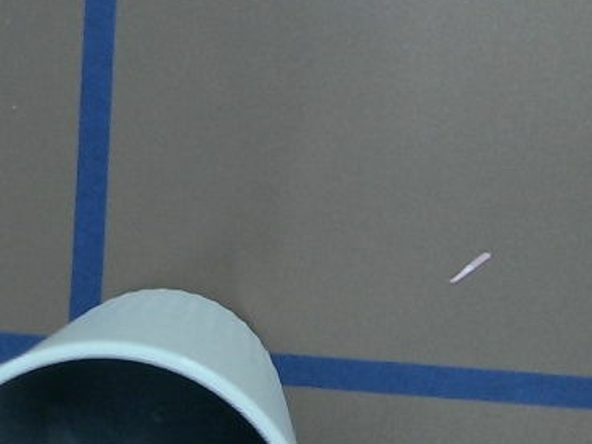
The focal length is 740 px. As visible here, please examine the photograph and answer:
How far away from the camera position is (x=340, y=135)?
0.771ft

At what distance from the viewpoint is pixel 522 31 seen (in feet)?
0.78

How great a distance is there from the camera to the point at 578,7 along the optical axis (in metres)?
0.24

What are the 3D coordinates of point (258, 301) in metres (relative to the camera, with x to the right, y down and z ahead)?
(-0.012, 0.025, 0.236)

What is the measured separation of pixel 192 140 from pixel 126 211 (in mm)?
31

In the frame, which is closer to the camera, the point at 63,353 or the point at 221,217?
the point at 63,353

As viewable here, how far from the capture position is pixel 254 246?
0.23 meters

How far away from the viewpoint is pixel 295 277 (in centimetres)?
23.6

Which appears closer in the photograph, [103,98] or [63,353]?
[63,353]

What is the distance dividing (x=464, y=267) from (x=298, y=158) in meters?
0.06

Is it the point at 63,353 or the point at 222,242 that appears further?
the point at 222,242

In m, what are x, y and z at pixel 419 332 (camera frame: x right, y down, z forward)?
(0.038, 0.034, 0.240)

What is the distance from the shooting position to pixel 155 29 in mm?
229

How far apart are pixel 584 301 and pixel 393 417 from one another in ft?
0.23

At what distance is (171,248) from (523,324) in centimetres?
11.2

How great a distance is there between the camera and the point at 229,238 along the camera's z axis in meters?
0.23

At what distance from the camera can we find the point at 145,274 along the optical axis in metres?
0.23

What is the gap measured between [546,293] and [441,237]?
3.7cm

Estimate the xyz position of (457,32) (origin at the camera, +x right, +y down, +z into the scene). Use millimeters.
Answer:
(50, -59, 236)

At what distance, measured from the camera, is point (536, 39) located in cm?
23.8

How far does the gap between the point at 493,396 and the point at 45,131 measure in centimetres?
16.3
